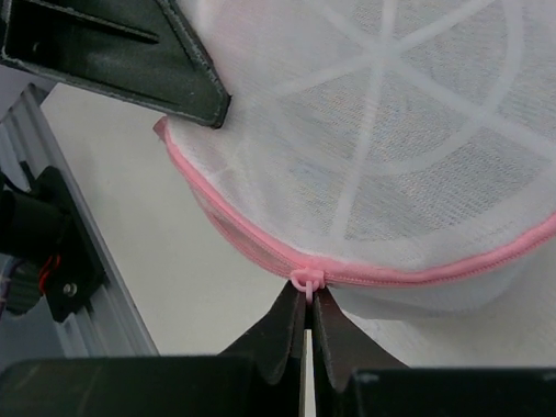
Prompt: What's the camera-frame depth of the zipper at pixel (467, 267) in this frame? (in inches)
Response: around 4.5 in

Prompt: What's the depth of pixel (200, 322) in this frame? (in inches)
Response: around 13.9 in

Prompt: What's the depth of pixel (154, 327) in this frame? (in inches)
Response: around 15.0 in

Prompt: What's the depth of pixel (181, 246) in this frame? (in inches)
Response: around 15.6 in

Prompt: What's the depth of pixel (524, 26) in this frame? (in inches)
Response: around 4.7 in

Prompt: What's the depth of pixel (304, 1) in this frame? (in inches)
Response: around 5.8 in

